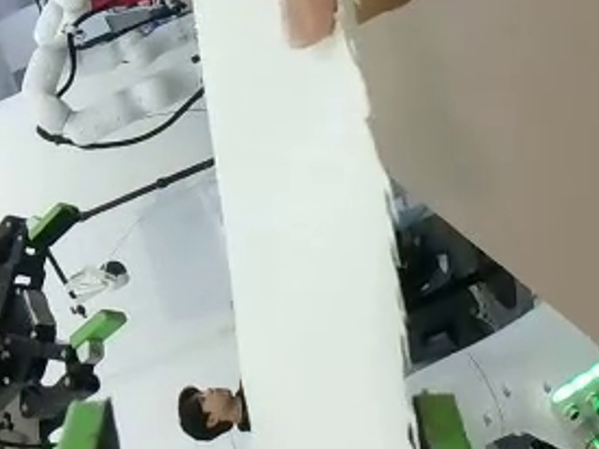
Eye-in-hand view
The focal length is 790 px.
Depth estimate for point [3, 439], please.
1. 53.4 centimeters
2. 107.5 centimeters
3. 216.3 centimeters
1. 53.4 centimeters
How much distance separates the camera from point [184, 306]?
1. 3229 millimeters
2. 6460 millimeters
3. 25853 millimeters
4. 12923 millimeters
1. 3229 millimeters
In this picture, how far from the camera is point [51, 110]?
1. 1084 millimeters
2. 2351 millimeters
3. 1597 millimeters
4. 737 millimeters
2. 2351 millimeters
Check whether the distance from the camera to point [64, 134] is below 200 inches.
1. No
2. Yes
2. Yes
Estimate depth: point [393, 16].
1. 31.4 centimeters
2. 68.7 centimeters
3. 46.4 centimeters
2. 68.7 centimeters
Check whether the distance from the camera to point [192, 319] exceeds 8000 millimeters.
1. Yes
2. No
2. No
